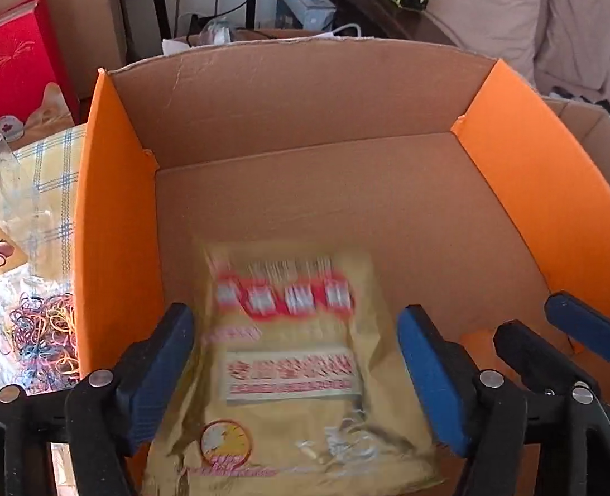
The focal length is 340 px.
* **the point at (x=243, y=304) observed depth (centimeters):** 12.9
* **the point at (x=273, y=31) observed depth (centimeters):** 56.6
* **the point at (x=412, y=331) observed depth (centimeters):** 10.3
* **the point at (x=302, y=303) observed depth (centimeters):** 13.1
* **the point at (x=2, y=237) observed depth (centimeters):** 13.4
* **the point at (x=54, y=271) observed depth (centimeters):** 18.7
